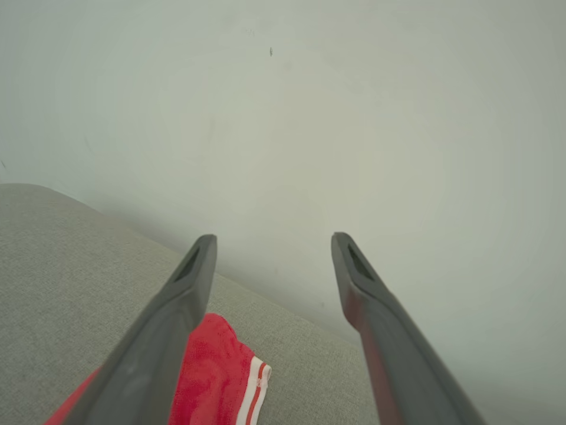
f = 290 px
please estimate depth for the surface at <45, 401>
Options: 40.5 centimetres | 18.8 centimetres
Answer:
18.8 centimetres
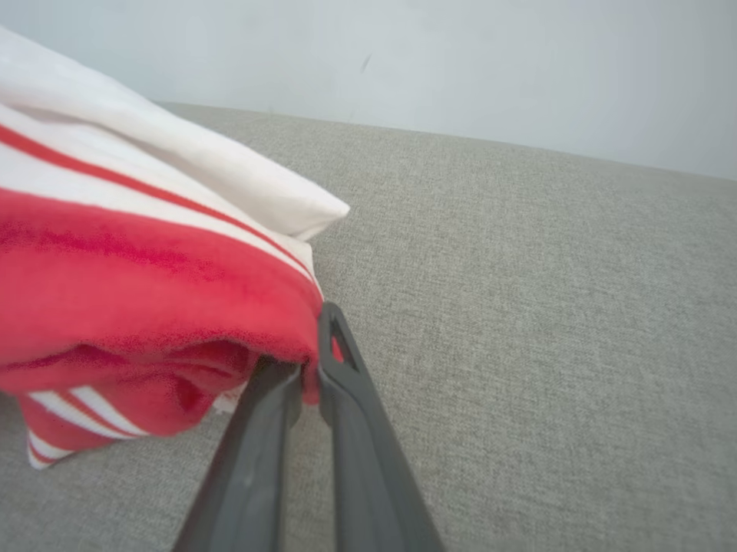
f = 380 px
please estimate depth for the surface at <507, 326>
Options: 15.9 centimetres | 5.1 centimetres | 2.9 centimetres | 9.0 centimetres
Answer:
15.9 centimetres
